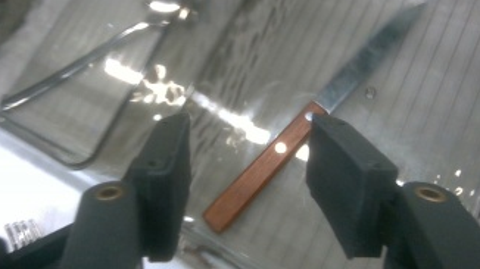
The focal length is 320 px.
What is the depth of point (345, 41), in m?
0.222
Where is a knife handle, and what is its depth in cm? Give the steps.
Position in the image: (230, 203)
Opposite edges: (209, 226), (319, 106)
Size in the image = sqrt((319 - 209)**2 + (226 - 106)**2) = 163 px
Physical size ~ 10.3 cm
Depth = focal length * physical size / size in the image = 320 * 10.3 / 163 = 20.2 cm
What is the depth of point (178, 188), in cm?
7.9
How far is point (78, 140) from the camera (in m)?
0.234
